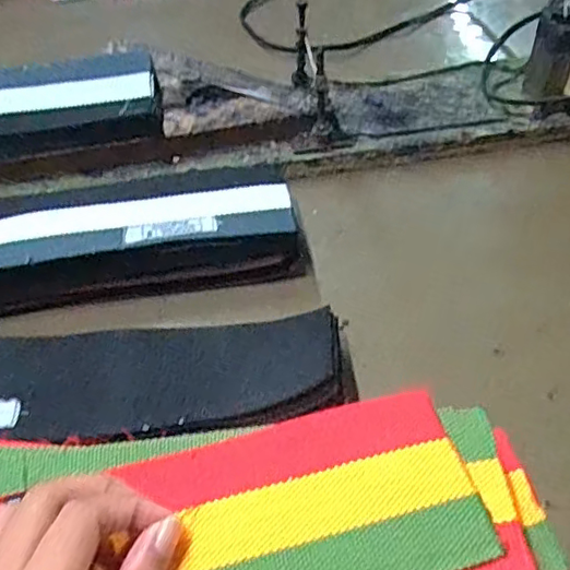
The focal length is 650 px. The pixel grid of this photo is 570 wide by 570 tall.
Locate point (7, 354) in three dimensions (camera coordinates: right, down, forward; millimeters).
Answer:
(-175, 43, 406)

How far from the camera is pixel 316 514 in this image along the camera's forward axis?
0.273 meters

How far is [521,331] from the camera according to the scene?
0.416m

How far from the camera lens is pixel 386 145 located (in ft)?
1.711

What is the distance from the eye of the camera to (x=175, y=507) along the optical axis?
0.908 ft

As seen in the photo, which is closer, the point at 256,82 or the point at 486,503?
the point at 486,503

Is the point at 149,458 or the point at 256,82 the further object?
the point at 256,82

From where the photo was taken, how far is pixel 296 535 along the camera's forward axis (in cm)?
26.9

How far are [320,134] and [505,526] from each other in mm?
336

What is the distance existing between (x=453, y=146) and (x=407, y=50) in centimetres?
15.6

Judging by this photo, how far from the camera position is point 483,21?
650mm

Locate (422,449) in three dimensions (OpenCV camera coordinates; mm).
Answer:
(60, 72, 288)

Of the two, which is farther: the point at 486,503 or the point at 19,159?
the point at 19,159

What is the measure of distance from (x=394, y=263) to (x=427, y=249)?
1.06 inches

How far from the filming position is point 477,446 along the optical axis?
0.940 ft

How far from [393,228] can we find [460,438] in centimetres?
21.5

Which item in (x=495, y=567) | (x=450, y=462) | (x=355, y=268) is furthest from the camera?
(x=355, y=268)

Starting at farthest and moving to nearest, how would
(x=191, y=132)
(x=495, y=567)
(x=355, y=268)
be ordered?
(x=191, y=132) → (x=355, y=268) → (x=495, y=567)

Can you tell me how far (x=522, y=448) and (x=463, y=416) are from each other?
0.300 ft

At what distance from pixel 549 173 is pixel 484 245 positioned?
0.314 feet

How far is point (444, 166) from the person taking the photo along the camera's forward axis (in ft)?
1.694

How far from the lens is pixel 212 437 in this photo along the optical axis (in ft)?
0.992

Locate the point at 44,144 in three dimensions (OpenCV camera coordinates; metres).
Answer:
(-0.187, -0.109, 0.497)
